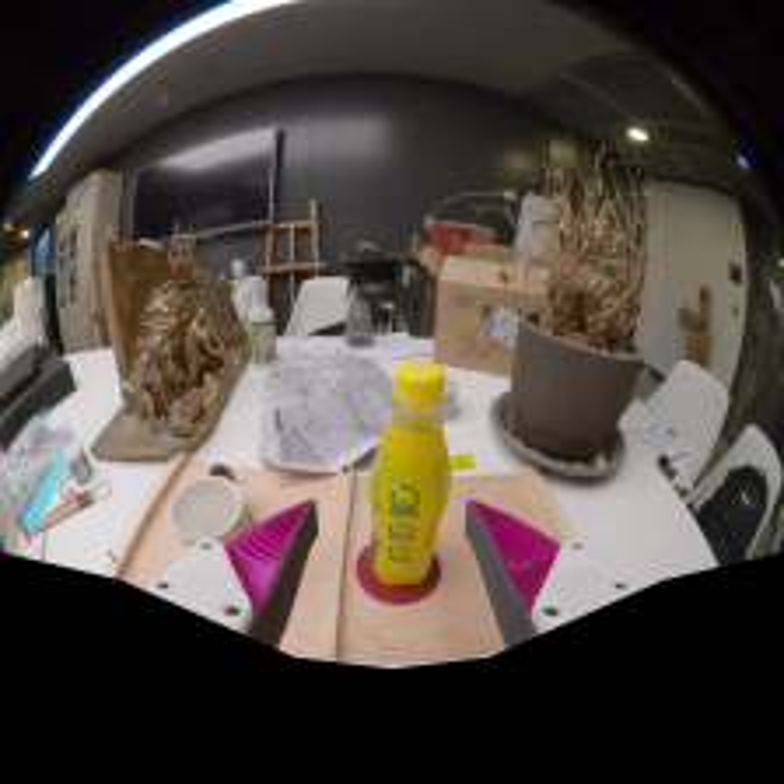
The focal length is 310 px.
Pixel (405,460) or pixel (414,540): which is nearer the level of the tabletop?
pixel (414,540)
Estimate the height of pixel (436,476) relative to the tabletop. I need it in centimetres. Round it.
16
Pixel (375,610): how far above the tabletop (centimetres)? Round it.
0
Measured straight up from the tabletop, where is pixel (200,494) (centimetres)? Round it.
7
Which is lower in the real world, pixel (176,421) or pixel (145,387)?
pixel (176,421)
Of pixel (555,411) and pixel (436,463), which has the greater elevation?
pixel (436,463)
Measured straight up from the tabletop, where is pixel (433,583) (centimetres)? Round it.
0
